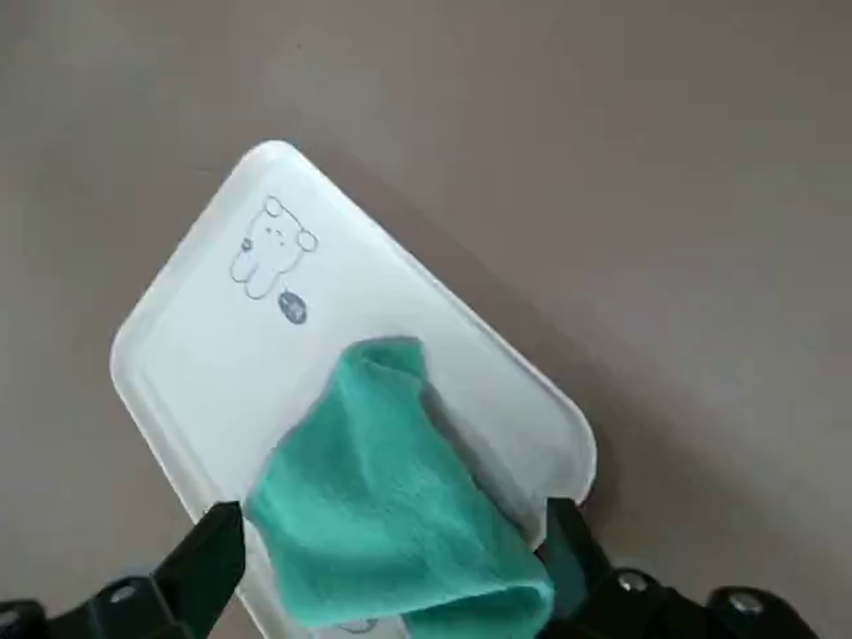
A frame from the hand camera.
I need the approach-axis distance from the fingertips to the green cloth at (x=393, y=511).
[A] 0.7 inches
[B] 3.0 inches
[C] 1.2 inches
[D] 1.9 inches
B
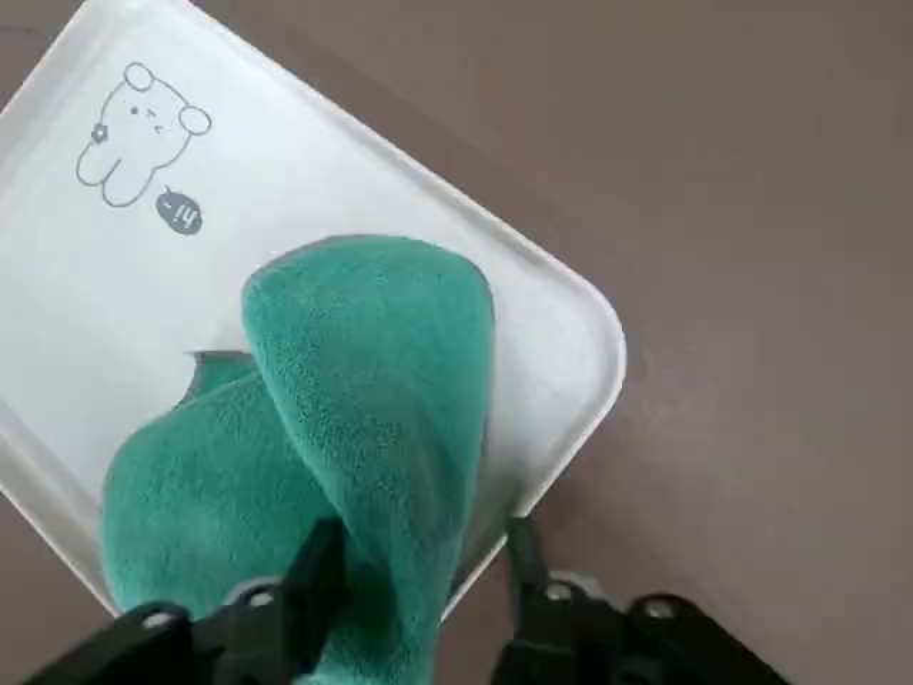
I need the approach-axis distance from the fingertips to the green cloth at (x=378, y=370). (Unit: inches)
0.6 inches.
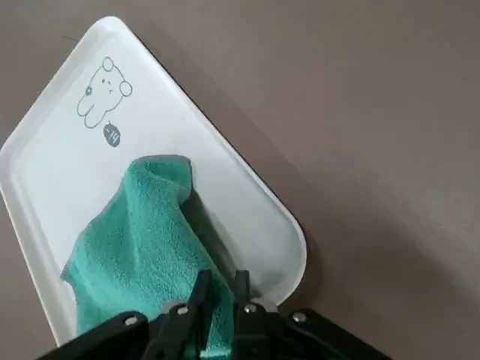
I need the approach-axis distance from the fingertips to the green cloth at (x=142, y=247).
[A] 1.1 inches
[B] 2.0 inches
A
